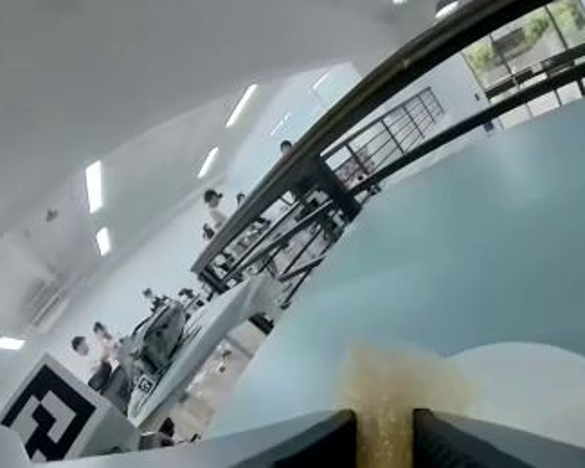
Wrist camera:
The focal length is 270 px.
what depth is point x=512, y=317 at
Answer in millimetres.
It's about 136 mm away.

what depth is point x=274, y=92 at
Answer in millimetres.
It's about 4955 mm away.

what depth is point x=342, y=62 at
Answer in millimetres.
It's about 3770 mm away.

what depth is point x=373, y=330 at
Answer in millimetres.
It's about 253 mm away.

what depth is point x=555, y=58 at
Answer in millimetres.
It's about 3177 mm away.

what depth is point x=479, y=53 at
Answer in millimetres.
It's about 4160 mm away.

